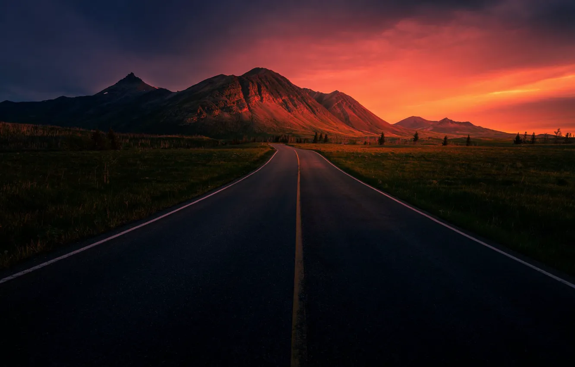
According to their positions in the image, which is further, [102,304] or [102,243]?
[102,243]

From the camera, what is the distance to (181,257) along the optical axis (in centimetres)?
531

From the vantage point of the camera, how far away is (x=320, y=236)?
264 inches

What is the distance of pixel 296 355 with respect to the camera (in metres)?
2.72

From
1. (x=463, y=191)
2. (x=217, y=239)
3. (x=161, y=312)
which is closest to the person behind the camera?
(x=161, y=312)

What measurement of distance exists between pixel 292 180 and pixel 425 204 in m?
8.23

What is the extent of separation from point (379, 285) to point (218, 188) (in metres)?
11.3

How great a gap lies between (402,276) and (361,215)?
427cm

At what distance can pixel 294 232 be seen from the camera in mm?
6934

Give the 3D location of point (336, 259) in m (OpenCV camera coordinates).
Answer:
(1.02, 1.57, 5.27)

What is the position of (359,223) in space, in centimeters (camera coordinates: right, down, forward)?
(222, 123, 789)

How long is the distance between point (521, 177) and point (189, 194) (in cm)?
2212

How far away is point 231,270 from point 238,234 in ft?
6.70

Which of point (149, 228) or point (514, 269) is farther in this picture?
point (149, 228)

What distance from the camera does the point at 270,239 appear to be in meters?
6.39

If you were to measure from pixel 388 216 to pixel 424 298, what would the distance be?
506 centimetres

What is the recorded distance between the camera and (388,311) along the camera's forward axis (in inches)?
140

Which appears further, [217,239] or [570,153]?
[570,153]

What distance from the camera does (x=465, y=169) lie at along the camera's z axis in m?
24.1

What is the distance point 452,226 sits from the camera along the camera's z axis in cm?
795

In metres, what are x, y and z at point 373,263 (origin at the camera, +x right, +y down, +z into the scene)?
(1.72, 1.61, 5.13)

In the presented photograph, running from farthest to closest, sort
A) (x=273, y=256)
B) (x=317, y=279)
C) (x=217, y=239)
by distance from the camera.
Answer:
(x=217, y=239) → (x=273, y=256) → (x=317, y=279)

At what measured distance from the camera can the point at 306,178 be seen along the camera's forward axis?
58.0 ft
